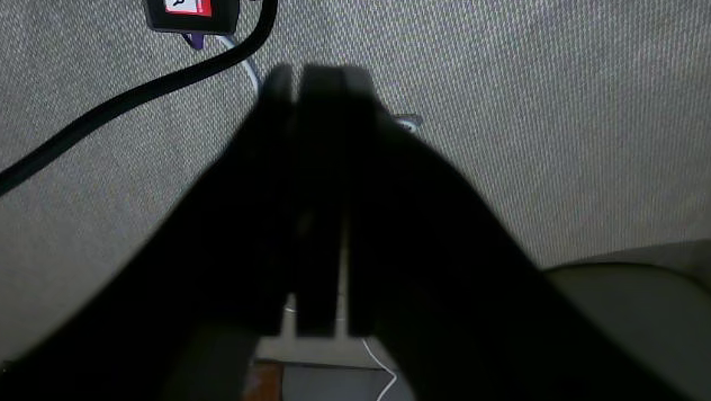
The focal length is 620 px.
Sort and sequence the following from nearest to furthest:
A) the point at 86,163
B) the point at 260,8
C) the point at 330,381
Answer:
the point at 260,8 → the point at 86,163 → the point at 330,381

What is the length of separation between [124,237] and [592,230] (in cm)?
84.5

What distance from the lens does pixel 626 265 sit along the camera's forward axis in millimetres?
1228

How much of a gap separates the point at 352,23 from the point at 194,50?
0.212 metres

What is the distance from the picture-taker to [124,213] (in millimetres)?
1057

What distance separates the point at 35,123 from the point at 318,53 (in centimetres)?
44.5

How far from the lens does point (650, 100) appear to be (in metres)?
0.890

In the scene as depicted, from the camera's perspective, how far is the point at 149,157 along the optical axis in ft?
3.127

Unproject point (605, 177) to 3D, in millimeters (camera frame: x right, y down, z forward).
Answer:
(404, -39, 1019)

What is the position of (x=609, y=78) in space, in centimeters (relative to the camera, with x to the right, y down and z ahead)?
(34.6, -16.8, 85.2)

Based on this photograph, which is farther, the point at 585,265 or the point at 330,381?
the point at 330,381

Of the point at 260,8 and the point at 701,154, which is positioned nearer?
the point at 260,8

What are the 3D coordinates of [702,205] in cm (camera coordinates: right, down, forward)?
(59.3, 0.7, 108.5)

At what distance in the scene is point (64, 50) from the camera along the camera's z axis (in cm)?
79.3

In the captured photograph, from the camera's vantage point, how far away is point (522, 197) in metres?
1.048

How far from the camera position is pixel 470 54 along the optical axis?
810 mm

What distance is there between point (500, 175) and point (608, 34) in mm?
286

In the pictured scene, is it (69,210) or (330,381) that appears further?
(330,381)

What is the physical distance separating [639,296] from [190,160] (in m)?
0.891

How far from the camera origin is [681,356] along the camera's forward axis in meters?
1.164

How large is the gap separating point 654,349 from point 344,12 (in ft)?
2.836

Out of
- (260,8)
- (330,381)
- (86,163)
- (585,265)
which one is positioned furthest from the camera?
(330,381)

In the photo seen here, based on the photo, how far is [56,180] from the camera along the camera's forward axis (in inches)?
38.96
